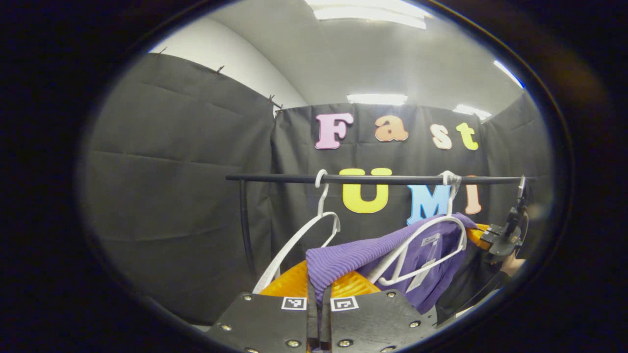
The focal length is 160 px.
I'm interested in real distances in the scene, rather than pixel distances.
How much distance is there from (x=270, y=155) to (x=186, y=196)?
72.2cm

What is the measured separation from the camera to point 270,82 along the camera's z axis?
1684mm

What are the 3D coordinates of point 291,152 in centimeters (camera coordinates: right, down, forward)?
(-15.7, -21.5, 110.9)

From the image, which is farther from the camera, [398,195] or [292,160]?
[292,160]

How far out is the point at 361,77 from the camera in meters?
2.023

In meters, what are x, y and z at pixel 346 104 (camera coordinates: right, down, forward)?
(0.254, -0.655, 1.075)

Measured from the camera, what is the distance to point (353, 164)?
3.277 feet

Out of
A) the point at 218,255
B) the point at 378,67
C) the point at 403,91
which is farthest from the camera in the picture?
the point at 403,91

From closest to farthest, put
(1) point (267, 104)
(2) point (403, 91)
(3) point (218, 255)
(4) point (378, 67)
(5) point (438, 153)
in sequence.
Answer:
(3) point (218, 255), (5) point (438, 153), (1) point (267, 104), (4) point (378, 67), (2) point (403, 91)

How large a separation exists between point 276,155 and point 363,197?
690 millimetres

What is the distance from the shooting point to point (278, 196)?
1027mm

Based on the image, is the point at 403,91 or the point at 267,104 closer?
the point at 267,104

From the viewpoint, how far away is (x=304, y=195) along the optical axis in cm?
100.7

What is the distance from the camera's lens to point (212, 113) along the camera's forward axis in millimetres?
720

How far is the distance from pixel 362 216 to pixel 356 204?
0.094 metres

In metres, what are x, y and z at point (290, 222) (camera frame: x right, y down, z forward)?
(-0.151, 0.330, 0.993)

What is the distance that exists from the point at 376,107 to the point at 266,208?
1.149 meters

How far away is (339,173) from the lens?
39.91 inches

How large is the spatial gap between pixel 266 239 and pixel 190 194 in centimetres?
63.5

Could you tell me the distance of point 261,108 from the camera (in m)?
1.118

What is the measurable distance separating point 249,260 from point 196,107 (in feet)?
2.960

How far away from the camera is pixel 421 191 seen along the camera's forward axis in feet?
2.515

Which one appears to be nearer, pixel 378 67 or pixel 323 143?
pixel 323 143
